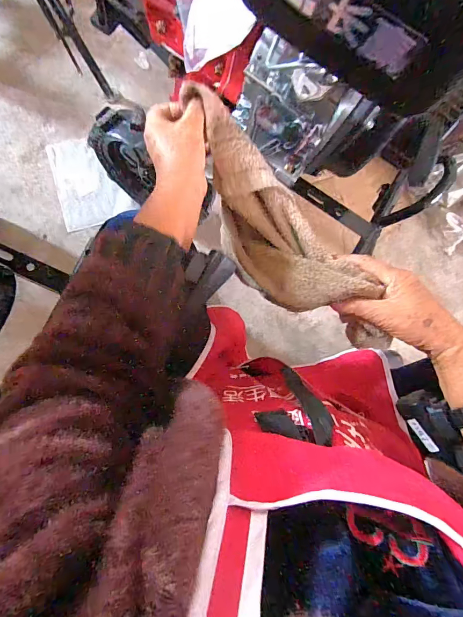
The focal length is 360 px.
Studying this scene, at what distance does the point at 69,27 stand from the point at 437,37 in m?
0.85

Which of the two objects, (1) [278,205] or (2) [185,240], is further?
(1) [278,205]

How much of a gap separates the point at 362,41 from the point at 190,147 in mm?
170

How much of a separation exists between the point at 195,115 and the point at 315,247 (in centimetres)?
19.3

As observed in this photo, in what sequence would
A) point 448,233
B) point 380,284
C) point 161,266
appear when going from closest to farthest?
point 161,266
point 380,284
point 448,233

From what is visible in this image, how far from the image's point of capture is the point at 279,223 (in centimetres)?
41.7

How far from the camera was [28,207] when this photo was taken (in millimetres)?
875

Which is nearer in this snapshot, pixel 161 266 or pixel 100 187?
pixel 161 266

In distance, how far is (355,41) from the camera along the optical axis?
29.6 cm

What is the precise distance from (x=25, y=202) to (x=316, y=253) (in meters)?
0.80

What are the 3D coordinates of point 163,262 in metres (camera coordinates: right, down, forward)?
(-0.067, -0.044, 0.340)

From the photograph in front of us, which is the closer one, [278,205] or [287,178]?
[278,205]

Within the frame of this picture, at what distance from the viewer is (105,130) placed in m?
0.67

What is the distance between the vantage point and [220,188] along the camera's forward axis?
0.41 m

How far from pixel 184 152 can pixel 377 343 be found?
29.6cm

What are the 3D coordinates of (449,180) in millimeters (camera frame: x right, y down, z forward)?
(340, -200, 586)

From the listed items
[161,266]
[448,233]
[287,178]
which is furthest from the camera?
[448,233]

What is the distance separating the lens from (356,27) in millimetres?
286

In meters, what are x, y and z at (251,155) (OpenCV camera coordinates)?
(0.020, -0.169, 0.401)

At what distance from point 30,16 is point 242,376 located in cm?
111.1

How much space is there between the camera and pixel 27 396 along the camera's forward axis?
0.24 meters

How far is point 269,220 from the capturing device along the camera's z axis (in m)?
0.42

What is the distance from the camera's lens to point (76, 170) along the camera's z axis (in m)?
0.91
